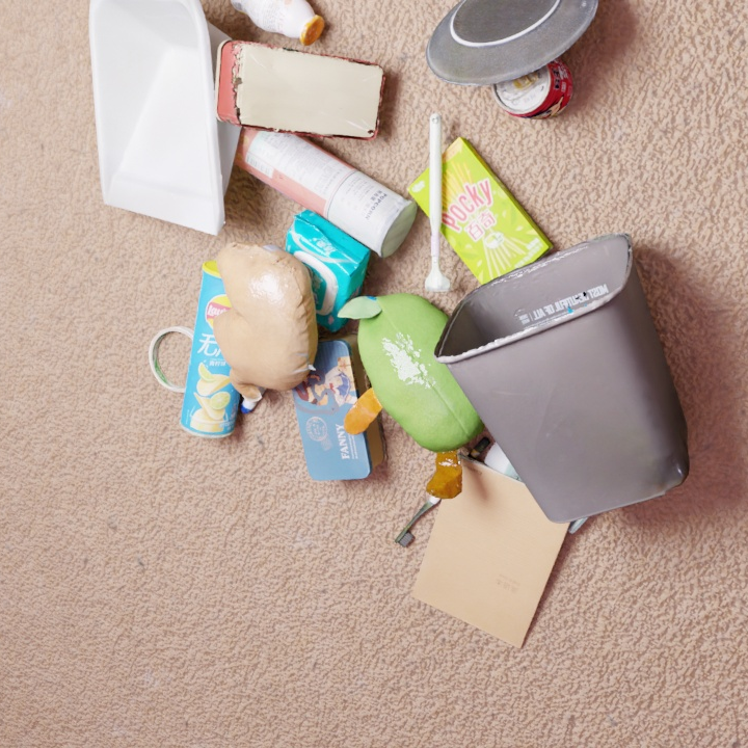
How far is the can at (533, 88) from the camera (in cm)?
95.8
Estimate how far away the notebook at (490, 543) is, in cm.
112.6
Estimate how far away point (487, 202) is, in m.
1.025
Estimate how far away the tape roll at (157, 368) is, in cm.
123.0
